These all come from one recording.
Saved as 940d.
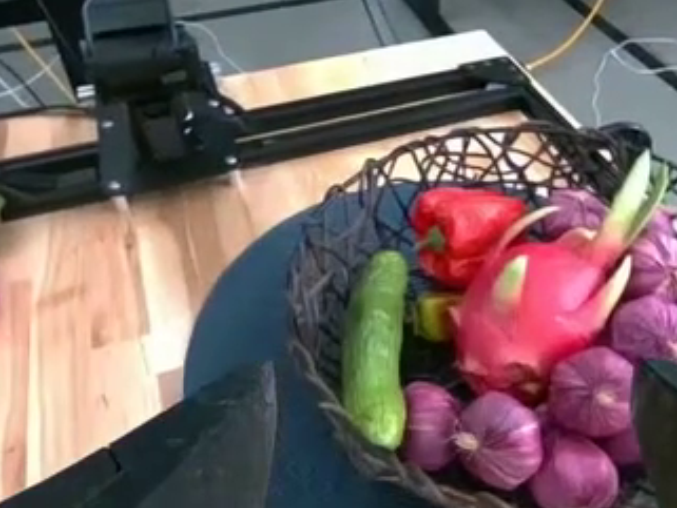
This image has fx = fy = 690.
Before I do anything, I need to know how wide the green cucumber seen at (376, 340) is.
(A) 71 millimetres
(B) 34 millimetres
(B)
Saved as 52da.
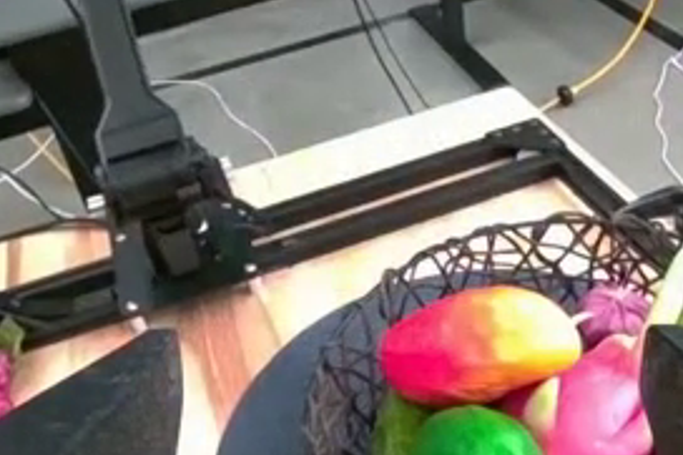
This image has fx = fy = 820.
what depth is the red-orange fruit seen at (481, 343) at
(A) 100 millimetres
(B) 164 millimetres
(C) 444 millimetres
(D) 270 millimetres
(C)
